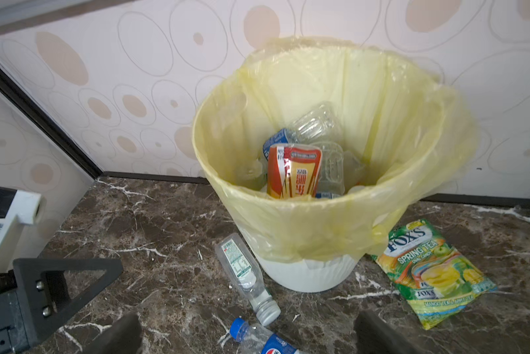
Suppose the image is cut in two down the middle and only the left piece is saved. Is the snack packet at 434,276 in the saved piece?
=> no
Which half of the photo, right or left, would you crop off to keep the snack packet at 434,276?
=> left
